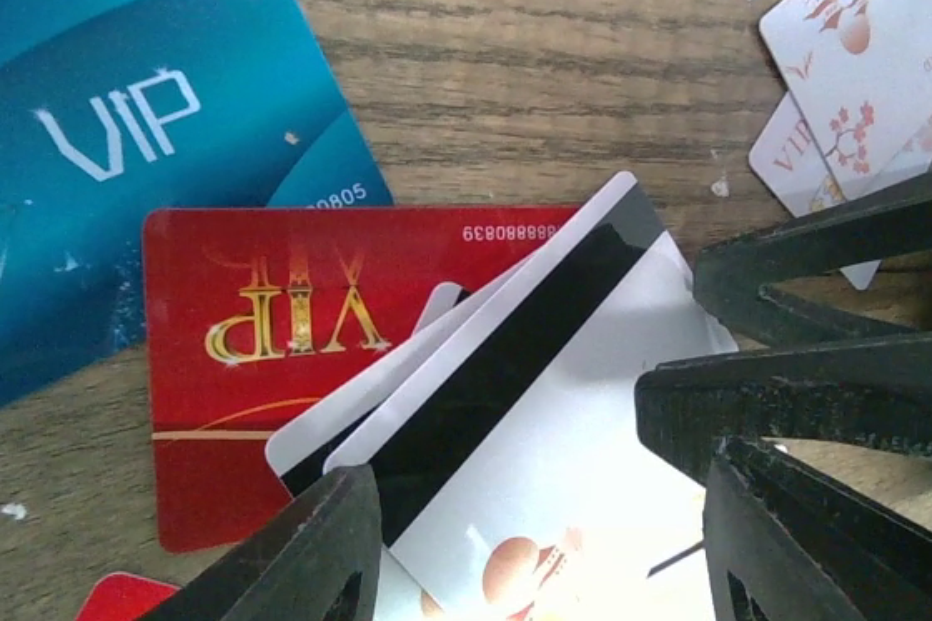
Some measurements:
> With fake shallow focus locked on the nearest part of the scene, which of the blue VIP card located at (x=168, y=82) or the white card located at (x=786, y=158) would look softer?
the white card
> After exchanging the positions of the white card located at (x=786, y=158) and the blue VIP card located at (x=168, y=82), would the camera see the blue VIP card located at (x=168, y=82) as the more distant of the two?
yes
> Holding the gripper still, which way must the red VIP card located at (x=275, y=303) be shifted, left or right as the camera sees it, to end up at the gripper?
right
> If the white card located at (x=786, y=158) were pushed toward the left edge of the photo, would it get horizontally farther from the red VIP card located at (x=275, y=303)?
no
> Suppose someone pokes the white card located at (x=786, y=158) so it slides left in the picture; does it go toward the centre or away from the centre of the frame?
toward the centre
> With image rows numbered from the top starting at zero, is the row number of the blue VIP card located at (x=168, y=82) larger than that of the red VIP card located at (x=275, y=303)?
no
